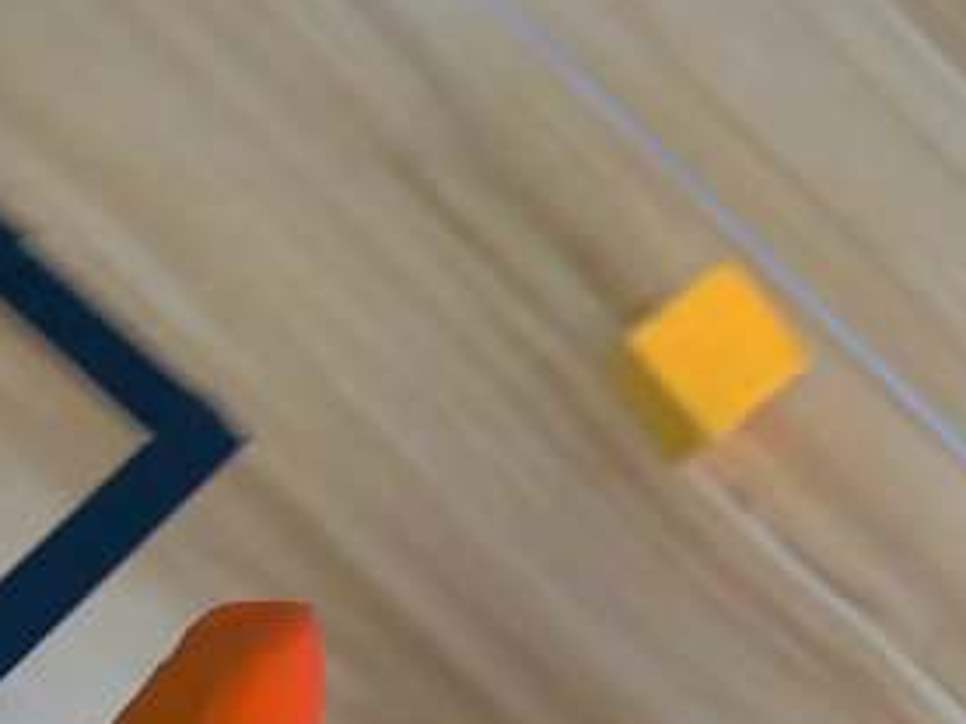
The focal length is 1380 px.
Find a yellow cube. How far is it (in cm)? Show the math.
Location: (712, 351)
Edge pixels: (638, 412), (776, 309)
Span in the image = sqrt((776 - 638)^2 + (412 - 309)^2) = 172 px
Actual span ≈ 5.0 cm
Depth = focal length * actual span / span in the image = 1380 * 5.0 / 172 = 40.1 cm
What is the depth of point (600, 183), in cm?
42.9
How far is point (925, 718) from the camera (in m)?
0.434
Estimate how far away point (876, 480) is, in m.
0.440
